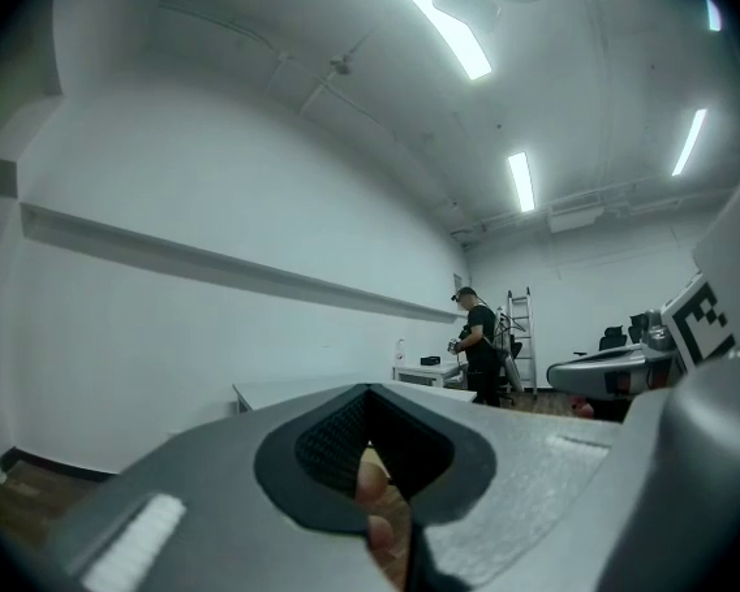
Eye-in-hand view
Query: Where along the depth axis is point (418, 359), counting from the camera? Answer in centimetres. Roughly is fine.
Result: 226
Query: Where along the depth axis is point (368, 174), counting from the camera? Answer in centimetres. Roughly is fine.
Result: 194
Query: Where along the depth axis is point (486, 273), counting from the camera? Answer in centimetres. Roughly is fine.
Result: 348
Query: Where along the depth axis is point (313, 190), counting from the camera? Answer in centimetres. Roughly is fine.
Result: 142
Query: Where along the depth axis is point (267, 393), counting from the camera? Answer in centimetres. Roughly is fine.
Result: 86
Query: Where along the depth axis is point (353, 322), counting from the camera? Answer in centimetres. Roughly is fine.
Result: 165
